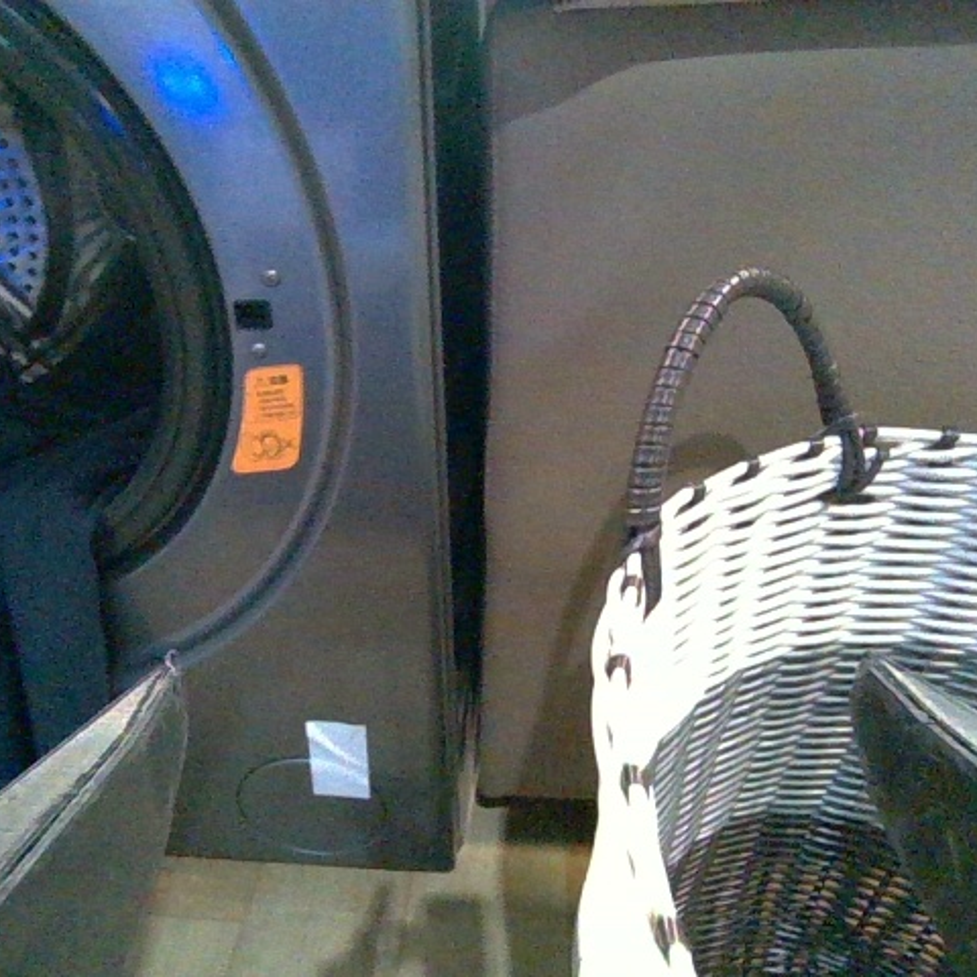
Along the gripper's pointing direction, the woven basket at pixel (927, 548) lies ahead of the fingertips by 207 mm.
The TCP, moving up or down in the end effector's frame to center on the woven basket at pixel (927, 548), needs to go 118 mm down.
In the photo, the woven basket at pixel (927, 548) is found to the right of the gripper.
